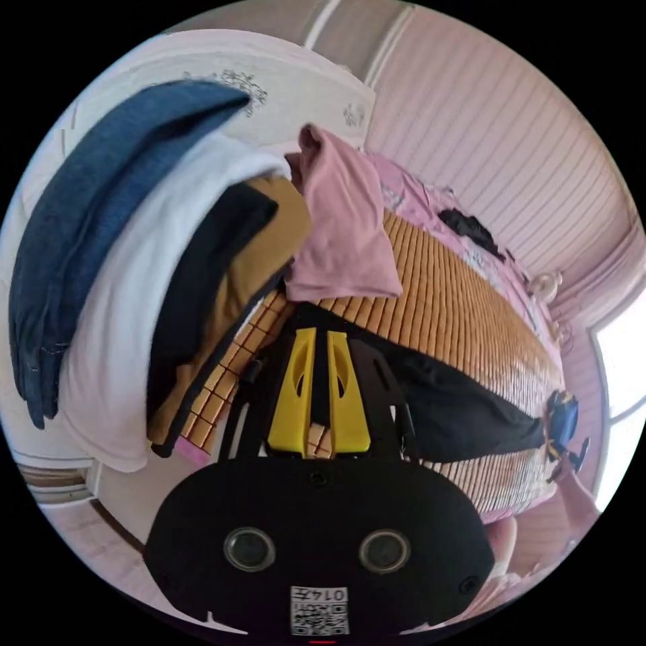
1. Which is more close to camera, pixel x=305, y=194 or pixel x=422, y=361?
pixel x=305, y=194
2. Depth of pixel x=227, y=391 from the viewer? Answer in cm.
24.4 centimeters
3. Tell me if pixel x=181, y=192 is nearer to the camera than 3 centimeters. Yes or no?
no
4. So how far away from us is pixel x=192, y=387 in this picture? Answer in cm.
18.1 centimeters
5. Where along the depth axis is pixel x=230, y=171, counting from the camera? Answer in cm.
8.6 centimeters
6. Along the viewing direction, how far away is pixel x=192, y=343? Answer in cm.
10.7 centimeters
